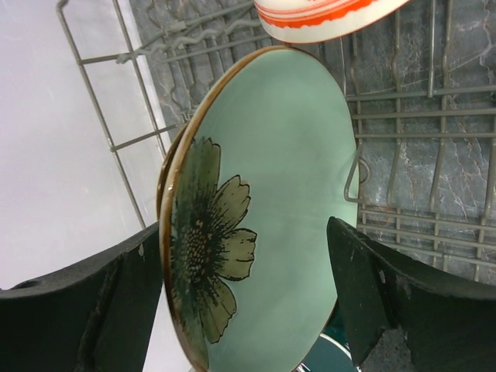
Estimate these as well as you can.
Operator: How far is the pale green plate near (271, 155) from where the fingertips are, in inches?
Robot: around 1.9 inches
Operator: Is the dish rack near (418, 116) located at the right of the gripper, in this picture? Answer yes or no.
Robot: yes
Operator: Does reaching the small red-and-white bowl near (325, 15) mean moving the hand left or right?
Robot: right
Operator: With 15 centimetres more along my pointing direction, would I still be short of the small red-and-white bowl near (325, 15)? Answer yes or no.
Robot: no
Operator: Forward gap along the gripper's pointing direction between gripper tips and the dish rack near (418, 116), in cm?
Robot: around 9.3 centimetres
